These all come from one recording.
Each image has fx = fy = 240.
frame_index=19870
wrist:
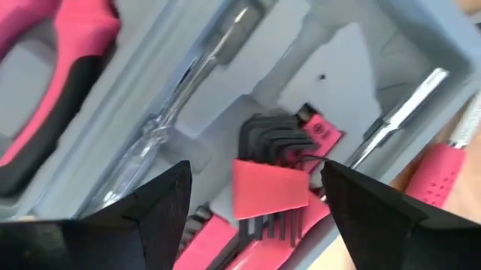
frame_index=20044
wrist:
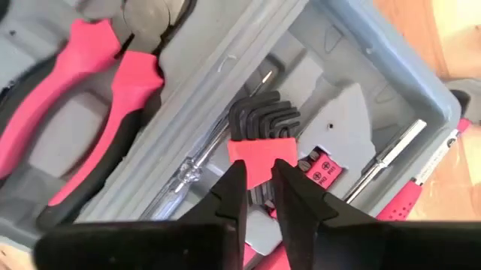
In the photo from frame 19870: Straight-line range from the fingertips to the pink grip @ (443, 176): 0.119 m.
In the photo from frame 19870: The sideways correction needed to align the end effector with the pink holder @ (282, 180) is 0.010 m to the right.
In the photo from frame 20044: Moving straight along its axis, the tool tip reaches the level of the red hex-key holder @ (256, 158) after 0.017 m.
